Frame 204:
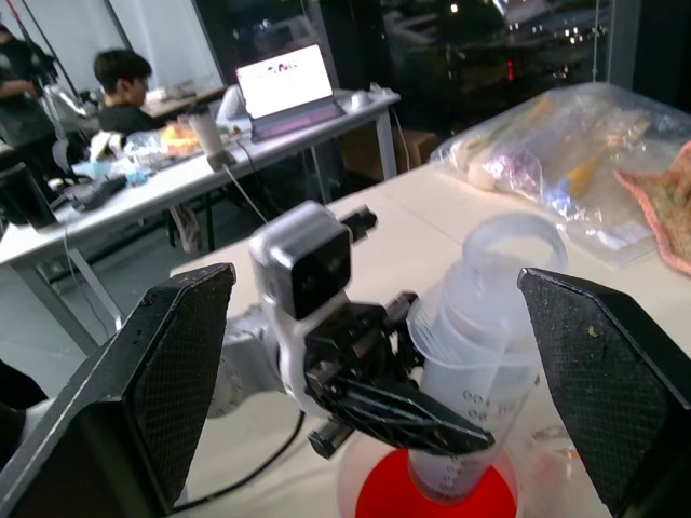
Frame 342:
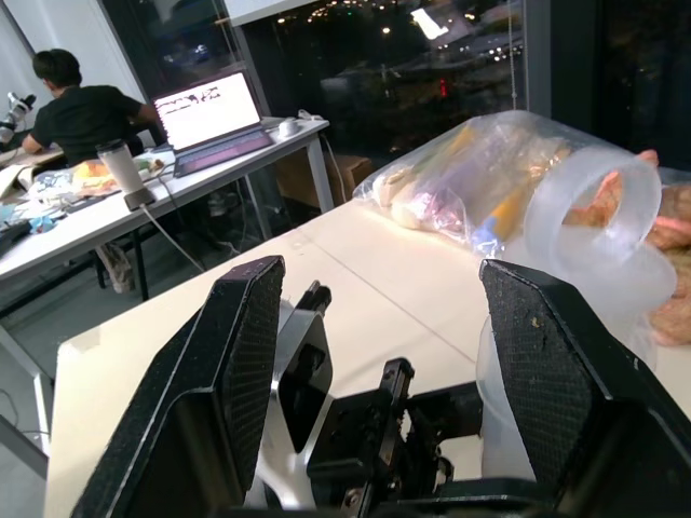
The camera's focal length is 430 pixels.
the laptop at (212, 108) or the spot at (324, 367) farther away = the laptop at (212, 108)
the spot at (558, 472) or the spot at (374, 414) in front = the spot at (558, 472)
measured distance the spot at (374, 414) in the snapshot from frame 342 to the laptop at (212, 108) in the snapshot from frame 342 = 1602 mm
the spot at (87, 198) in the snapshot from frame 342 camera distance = 1420 mm
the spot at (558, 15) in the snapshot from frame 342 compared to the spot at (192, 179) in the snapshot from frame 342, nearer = the spot at (558, 15) in the snapshot from frame 342
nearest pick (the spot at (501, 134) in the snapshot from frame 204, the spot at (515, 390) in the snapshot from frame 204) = the spot at (515, 390) in the snapshot from frame 204
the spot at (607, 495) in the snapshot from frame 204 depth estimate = 71 mm
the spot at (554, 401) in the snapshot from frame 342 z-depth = 68 mm
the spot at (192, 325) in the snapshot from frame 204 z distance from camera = 77 mm
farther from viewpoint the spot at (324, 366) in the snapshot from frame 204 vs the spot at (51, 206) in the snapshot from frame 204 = the spot at (51, 206) in the snapshot from frame 204
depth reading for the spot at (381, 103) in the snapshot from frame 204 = 1561 mm
